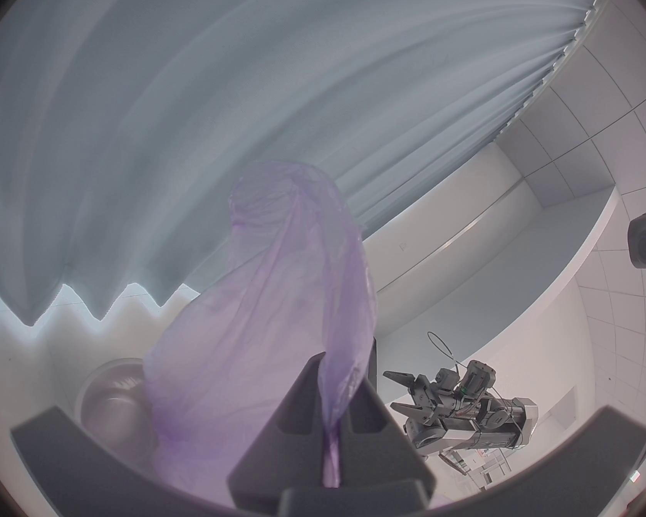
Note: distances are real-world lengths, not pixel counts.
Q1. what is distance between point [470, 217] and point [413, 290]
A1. Close to 111.8 centimetres.

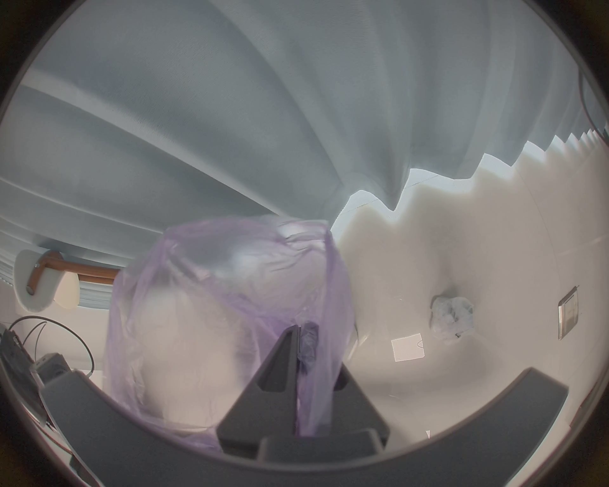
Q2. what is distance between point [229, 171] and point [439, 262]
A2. Close to 47.1 centimetres.

